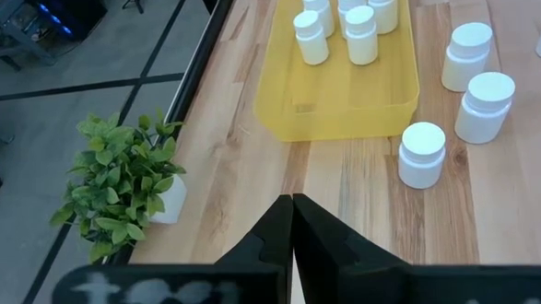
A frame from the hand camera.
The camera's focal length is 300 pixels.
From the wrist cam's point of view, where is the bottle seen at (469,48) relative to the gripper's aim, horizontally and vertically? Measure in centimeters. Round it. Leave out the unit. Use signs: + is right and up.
20, 6
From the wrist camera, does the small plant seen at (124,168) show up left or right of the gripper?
left
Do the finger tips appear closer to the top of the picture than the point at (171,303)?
yes
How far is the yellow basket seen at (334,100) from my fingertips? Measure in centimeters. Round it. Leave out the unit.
33
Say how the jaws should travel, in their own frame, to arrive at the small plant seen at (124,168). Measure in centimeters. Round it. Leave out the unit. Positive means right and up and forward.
-17, -7, 20
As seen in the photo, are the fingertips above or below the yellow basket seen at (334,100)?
below
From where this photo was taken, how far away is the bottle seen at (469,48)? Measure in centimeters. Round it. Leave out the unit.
30
